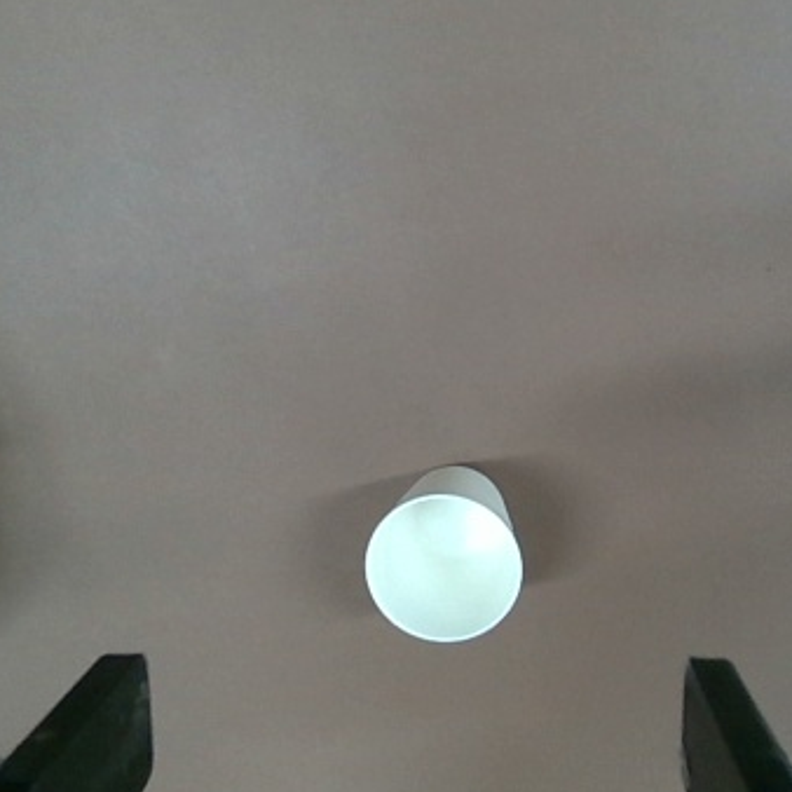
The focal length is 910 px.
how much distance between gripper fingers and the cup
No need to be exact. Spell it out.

two hundred eighty-seven millimetres

